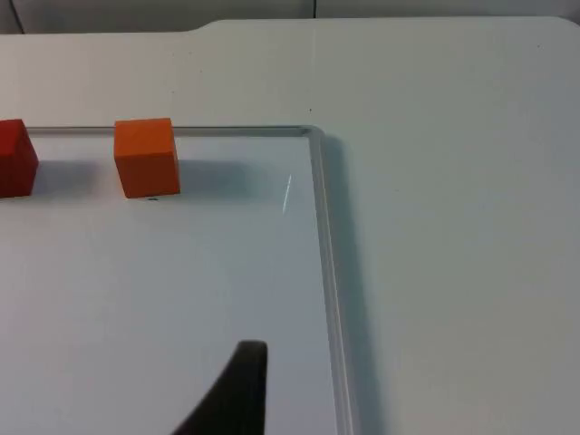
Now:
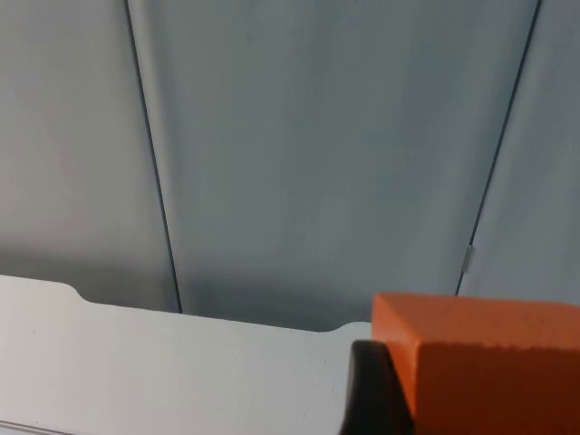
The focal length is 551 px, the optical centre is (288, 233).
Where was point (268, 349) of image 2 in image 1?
[128, 46]
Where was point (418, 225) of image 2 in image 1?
out of view
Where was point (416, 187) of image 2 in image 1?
out of view
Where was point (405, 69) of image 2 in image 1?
out of view
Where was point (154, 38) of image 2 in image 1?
out of view
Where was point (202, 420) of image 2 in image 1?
[63, 103]
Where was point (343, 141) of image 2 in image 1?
out of view
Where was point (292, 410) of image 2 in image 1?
[160, 86]
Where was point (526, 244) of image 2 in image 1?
out of view
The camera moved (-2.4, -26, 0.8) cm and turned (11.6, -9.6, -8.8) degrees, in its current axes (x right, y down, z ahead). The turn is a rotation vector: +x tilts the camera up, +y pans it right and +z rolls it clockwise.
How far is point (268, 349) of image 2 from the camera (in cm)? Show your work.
Same point in image 1: (128, 46)
Lens distortion: small
Without the rotation = (128, 46) rotated by (-11.6, 9.6, 8.8) degrees = (249, 154)
Shift in y = 154 - 349 = -195 px
Pixels from centre = 154 - 233 = -79 px
Depth = (focal length × move down - pixels from centre × move ahead) / shift = (551 × (-26) - (-79) × 0.8) / (-195) = (-14326 - (-63.2)) / (-195) = -14262.8 / (-195) = 73.1 cm
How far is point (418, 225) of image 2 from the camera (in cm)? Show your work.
Same point in image 1: out of view, so can't triangulate
Depth ≈ 67.6 cm
